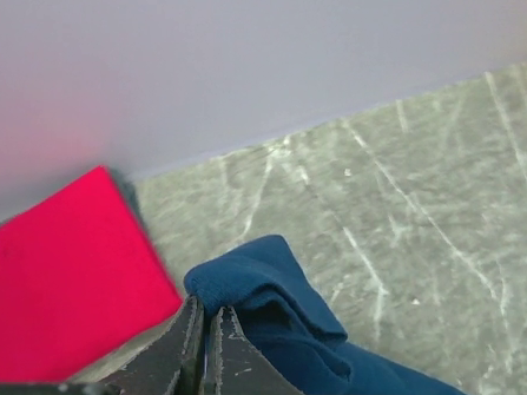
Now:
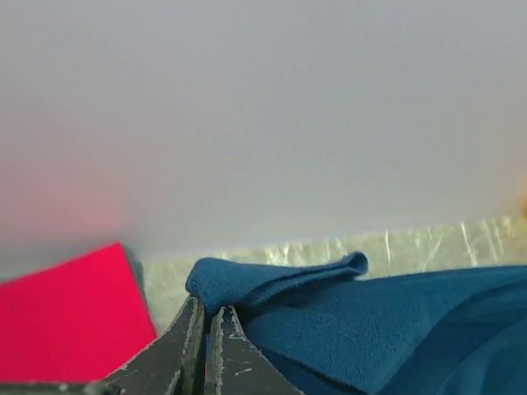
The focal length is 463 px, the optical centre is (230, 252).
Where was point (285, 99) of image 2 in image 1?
out of view
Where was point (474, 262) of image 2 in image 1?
[504, 117]
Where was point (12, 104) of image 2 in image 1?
out of view
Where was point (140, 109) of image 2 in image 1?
[76, 3]
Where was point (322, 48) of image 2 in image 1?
out of view
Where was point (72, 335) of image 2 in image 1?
[71, 272]
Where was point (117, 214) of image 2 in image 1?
[90, 134]
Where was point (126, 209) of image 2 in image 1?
[99, 127]
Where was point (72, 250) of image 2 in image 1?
[56, 183]
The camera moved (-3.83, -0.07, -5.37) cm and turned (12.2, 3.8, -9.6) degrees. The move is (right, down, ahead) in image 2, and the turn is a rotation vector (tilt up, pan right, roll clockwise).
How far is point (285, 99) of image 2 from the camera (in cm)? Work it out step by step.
Same point in image 1: out of view, so can't triangulate
Estimated depth ~ 52.5 cm
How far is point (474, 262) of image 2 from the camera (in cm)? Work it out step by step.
Same point in image 1: (504, 117)
Lens distortion: small
Corrected for the turn = (504, 117) rotated by (-12.2, -3.8, 9.6) degrees = (467, 263)
Disparity in x = 467 - 474 = -7 px, too small to triangulate
Estimated depth ~ 76.7 cm
